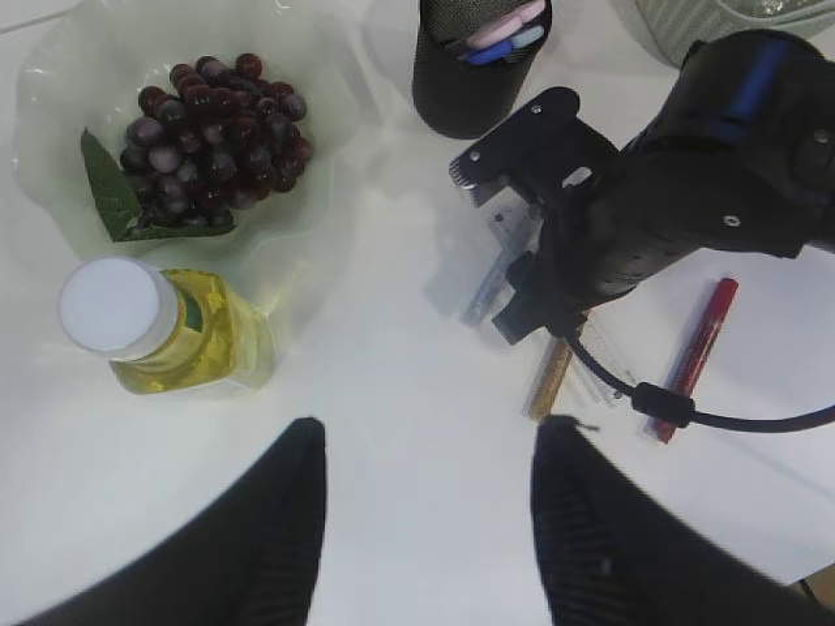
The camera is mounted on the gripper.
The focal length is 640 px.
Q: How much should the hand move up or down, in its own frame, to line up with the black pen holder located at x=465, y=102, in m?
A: up: 0.036 m
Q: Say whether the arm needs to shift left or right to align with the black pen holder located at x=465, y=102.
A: right
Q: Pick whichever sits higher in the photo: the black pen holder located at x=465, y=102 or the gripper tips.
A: the black pen holder located at x=465, y=102
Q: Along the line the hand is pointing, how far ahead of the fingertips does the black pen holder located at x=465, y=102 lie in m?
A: 0.354 m
